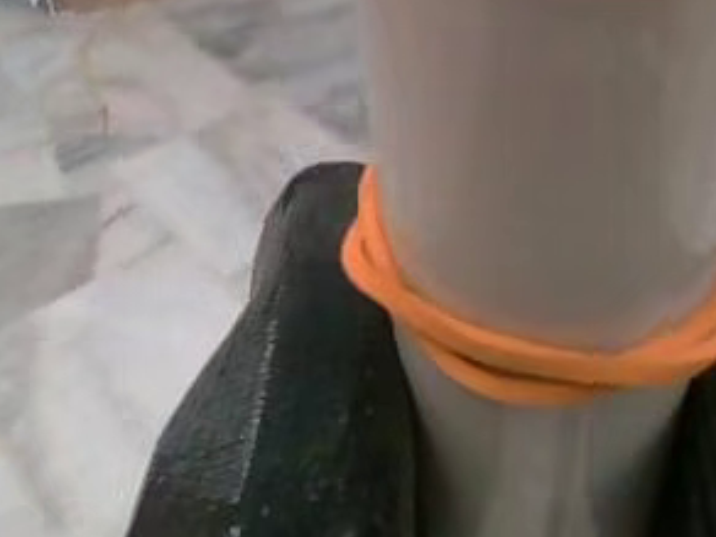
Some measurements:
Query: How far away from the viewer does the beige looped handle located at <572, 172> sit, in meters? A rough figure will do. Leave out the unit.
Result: 0.06
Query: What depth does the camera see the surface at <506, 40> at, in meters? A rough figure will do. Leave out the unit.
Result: 0.06
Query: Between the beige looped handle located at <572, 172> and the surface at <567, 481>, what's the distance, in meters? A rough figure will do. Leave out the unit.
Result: 0.02
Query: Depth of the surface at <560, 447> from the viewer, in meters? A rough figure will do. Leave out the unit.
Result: 0.07
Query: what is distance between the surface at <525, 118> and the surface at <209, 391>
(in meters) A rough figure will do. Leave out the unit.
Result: 0.03
